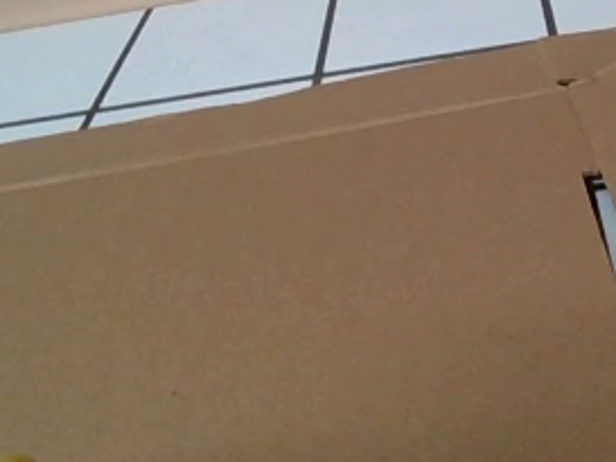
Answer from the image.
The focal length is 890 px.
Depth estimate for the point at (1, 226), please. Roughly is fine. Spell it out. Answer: thirty-five centimetres
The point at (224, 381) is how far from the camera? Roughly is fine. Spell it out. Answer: twenty-six centimetres
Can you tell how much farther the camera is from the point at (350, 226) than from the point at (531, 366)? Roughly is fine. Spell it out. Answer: six centimetres
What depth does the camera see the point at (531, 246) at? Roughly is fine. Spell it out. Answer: twenty-six centimetres
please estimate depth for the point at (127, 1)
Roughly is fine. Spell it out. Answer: fifty-one centimetres
